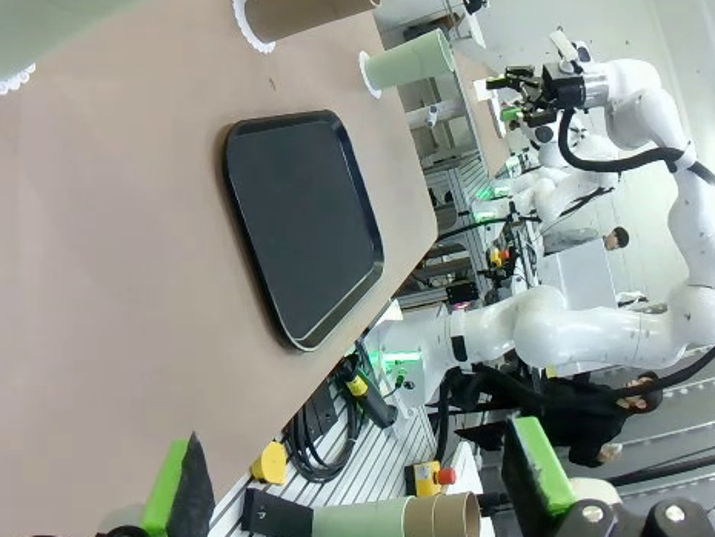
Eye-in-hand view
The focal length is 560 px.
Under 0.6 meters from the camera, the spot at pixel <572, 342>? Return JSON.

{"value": false}

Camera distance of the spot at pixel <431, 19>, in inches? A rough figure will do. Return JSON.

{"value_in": 159}

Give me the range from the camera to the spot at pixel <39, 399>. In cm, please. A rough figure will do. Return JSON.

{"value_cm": 31}

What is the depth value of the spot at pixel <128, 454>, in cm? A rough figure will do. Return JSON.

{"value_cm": 37}

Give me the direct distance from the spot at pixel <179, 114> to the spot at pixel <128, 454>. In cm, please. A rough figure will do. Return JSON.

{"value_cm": 31}

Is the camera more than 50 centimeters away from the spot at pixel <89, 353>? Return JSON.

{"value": false}

